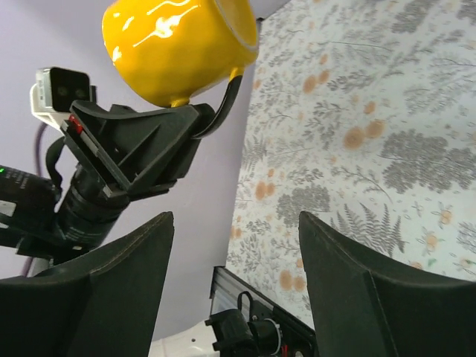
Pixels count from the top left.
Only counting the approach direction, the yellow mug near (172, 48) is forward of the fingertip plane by 11 cm.
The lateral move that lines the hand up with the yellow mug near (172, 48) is 4 cm to the left.
